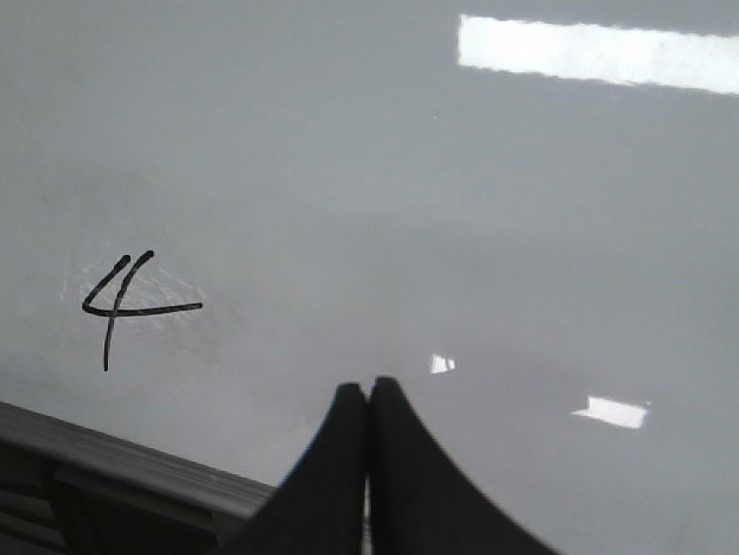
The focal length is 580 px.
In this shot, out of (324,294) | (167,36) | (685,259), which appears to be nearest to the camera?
(685,259)

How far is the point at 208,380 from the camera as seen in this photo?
1.030 feet

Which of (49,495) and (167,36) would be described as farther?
(49,495)

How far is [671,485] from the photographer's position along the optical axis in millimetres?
261

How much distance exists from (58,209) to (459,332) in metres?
0.241

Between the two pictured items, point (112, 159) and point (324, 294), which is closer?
point (324, 294)

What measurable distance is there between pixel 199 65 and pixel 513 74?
0.170 metres

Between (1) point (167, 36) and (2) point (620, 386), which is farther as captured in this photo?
(1) point (167, 36)

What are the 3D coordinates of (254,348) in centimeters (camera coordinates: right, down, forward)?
(-6.1, 3.7, 31.0)

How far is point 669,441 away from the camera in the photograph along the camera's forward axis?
0.859 ft

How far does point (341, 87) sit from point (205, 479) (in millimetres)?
218

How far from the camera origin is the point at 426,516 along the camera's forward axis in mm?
71

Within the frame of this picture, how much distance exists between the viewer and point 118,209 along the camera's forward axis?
1.089ft

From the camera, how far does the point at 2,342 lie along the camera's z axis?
13.52 inches

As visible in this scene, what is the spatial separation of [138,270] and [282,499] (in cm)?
28.1

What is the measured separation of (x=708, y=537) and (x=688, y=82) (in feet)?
0.666

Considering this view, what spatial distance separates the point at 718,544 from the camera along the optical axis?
0.255 metres

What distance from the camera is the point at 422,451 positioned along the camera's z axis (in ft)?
0.285

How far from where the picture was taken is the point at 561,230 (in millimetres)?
277

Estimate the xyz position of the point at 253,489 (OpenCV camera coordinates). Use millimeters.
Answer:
(-60, 109, 304)

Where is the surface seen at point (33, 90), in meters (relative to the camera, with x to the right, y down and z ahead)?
(-0.199, -0.111, 0.347)

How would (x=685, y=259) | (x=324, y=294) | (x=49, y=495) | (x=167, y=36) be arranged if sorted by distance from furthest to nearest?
(x=49, y=495), (x=167, y=36), (x=324, y=294), (x=685, y=259)

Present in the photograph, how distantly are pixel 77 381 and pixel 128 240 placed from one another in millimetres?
84
